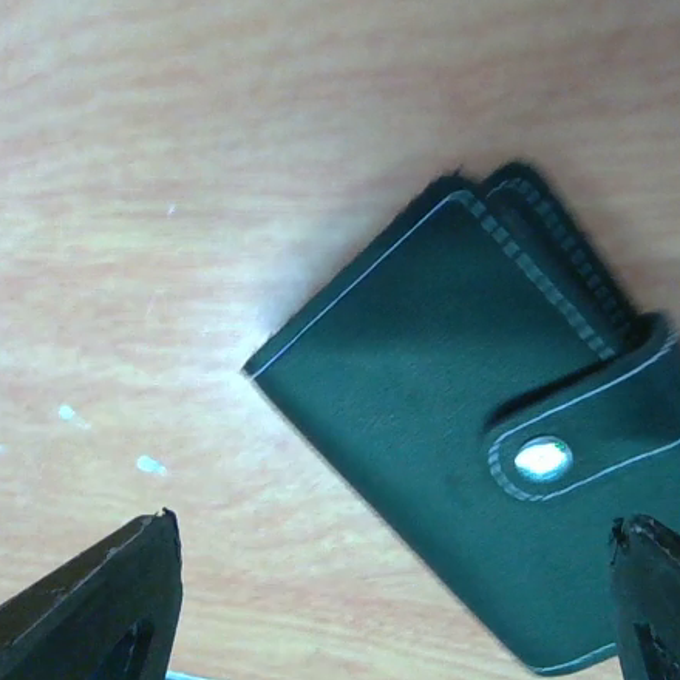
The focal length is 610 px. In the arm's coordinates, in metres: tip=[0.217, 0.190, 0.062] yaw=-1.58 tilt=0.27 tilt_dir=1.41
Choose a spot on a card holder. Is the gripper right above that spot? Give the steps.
Card holder: at (478, 376)
Going straight down, the gripper lands at: (437, 435)
Offset right in the picture ≈ 0.008 m
Offset up in the picture ≈ 0.015 m
Picture right, in the arm's axes = (cos(yaw), sin(yaw)) = (cos(-1.58), sin(-1.58)) = (-0.009, -1.000)
Picture up, in the arm's axes = (-sin(yaw), cos(yaw)) = (1.000, -0.009)
Move = offset right × picture right + offset up × picture up = 0.008 × (-0.009, -1.000) + 0.015 × (1.000, -0.009) = (0.015, -0.008) m
Target = tip + move = (0.217, 0.190) + (0.015, -0.008) = (0.232, 0.182) m
Length of the move = √(0.015² + (-0.008)²) = 0.017 m
Lined up (within 0.02 m)? 0.017 < 0.02, so yes
